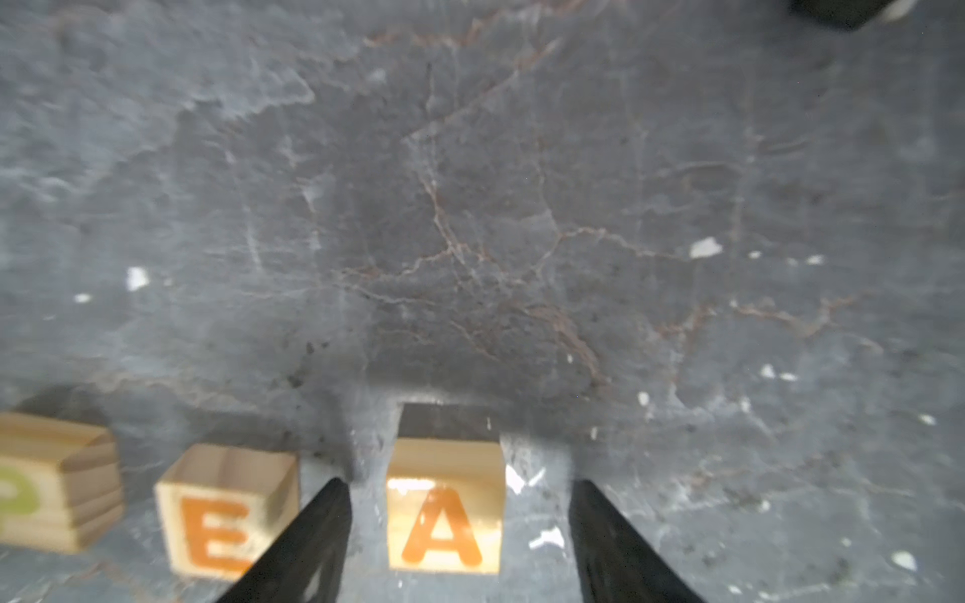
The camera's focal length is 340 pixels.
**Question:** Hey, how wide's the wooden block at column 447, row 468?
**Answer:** 2.9 cm

